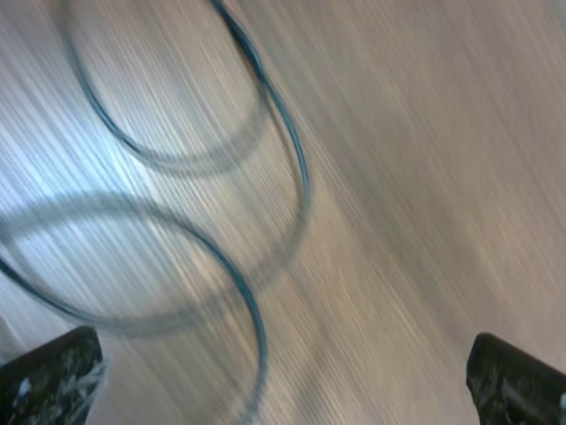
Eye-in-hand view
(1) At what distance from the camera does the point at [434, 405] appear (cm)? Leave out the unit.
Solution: 25
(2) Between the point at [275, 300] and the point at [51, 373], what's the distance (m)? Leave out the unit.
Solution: 0.15
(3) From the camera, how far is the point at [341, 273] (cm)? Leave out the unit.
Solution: 24
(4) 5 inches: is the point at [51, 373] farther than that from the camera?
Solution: No.
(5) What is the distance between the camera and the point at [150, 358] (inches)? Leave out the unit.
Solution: 8
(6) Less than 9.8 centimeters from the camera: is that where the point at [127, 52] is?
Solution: No.
